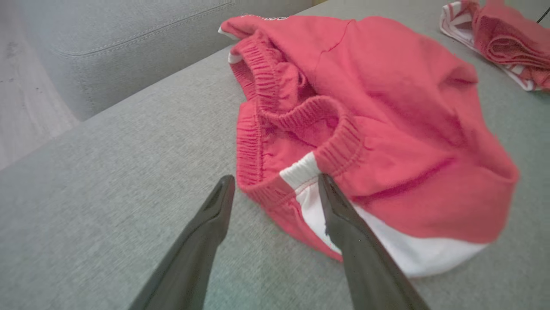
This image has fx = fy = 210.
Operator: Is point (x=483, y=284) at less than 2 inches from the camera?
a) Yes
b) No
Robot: b
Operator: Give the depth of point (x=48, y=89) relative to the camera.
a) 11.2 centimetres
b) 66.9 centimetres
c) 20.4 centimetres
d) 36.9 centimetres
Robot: b
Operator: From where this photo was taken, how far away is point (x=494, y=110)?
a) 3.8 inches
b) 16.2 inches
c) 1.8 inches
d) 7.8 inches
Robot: d
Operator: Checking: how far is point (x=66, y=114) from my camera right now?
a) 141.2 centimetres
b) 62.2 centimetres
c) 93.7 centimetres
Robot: b
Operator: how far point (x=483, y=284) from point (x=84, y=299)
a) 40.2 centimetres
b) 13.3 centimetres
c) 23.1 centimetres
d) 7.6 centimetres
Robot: c
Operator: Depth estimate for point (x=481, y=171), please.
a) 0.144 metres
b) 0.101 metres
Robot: b
